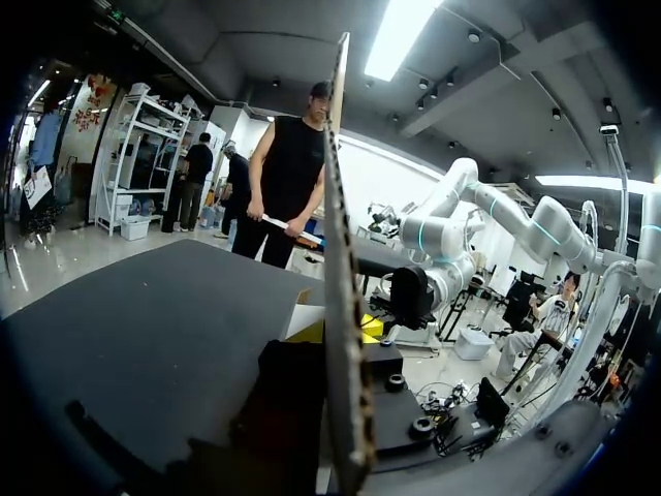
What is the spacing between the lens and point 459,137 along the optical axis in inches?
147.25

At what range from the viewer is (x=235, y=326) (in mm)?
350

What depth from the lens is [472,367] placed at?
1575mm

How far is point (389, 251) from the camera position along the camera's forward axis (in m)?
1.981

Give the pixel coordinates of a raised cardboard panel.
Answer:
[336, 207]

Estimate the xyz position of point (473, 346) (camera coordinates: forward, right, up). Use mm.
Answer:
(1665, 1411, -1043)

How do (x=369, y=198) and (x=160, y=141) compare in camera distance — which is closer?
(x=160, y=141)

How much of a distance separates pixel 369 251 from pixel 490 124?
11.243ft

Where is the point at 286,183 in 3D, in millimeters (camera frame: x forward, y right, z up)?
(1048, -230, 296)

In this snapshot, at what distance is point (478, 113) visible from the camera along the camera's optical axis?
2539 mm

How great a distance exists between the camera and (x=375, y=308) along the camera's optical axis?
1.313 ft

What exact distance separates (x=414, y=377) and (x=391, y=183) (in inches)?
166.01

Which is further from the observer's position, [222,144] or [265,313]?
[222,144]

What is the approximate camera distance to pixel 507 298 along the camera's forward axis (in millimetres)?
2260

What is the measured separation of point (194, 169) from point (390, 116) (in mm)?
4005

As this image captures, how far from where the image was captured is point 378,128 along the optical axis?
14.011 feet

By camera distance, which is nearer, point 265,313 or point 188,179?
point 265,313

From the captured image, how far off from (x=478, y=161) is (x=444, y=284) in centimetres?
565.5
